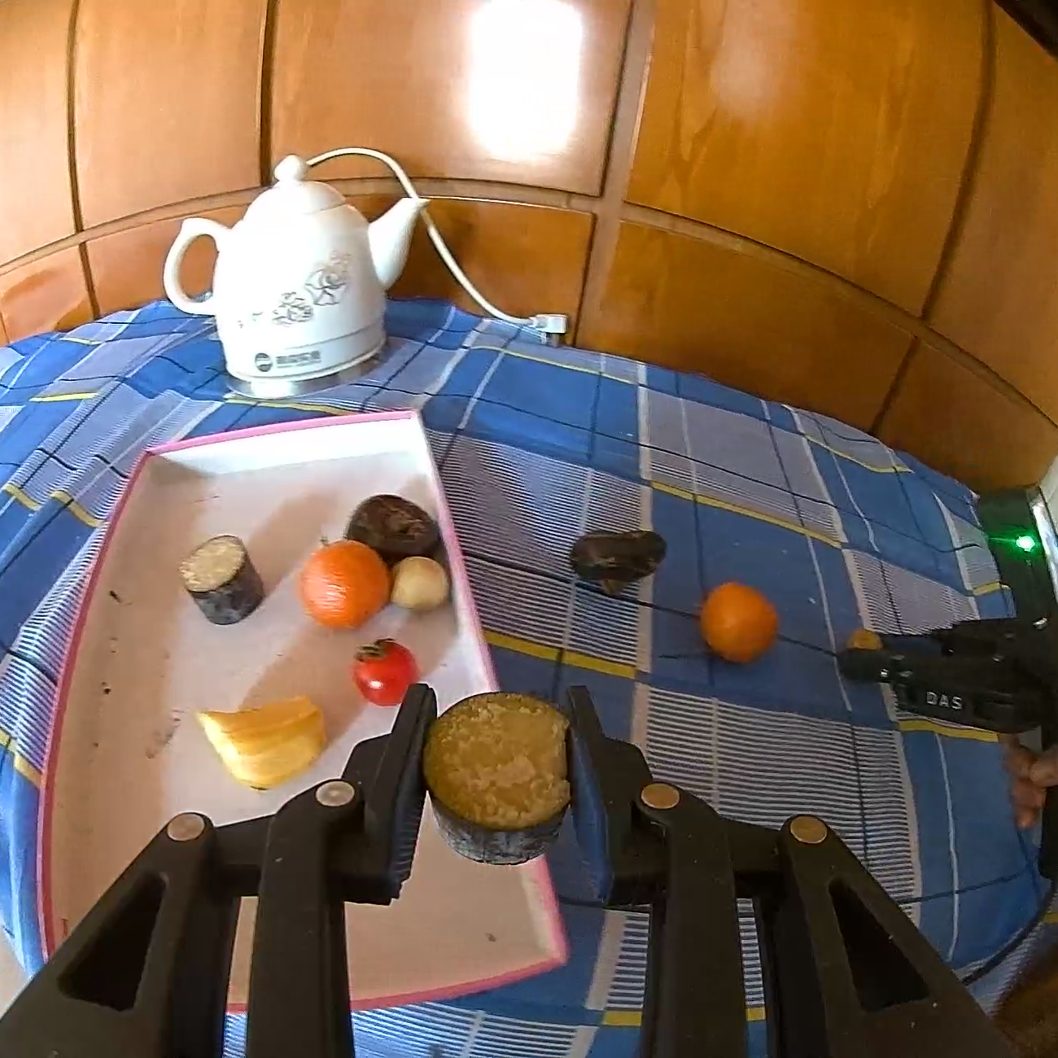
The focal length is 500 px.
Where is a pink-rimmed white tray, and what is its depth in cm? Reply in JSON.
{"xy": [129, 758], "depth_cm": 16.4}
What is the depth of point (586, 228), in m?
0.411
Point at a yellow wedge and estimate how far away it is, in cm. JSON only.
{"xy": [269, 744], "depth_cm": 15.8}
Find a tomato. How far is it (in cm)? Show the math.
Pixel: (382, 666)
Endpoints: (364, 697), (402, 645)
Size in the image = √((402 − 364)² + (697 − 645)²) = 64 px
True size ≈ 2.6 cm
Depth = focal length × true size / size in the image = 500 × 2.6 / 64 = 20.3 cm
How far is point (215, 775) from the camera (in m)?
0.169
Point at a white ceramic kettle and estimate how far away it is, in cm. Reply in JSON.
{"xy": [301, 273], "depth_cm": 30.5}
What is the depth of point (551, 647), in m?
0.235
